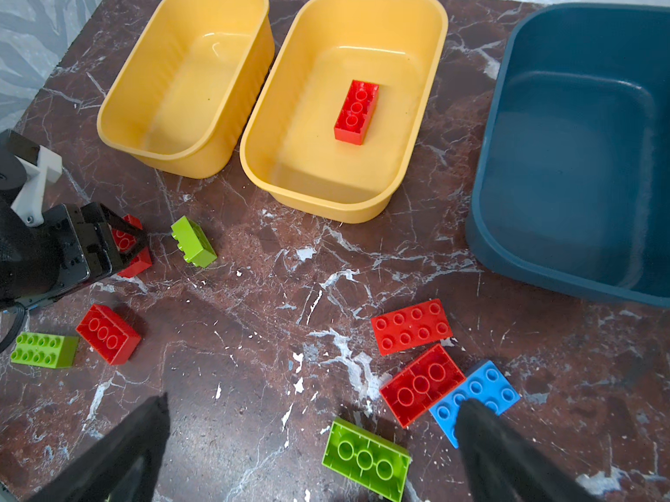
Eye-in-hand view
1. Approaching the lime lego at 367,459 to sweep it over to the blue lego at 485,389: come at it from the left or right, in camera terms?
A: left B: right
A: left
2. Which half of the picture (left or right) would you mask so that the blue lego at 485,389 disappears?
A: left B: right
B: right
